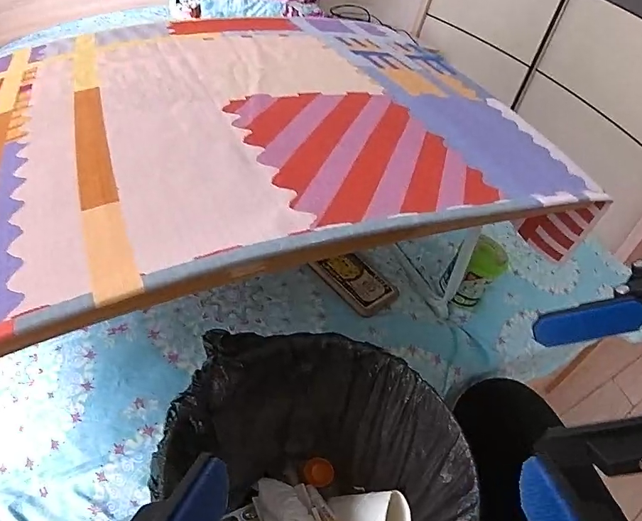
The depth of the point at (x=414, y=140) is 14.5 in.
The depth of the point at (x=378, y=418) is 13.6 in.
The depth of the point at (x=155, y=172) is 10.7 in.
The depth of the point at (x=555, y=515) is 2.9 in.
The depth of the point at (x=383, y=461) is 13.7 in.
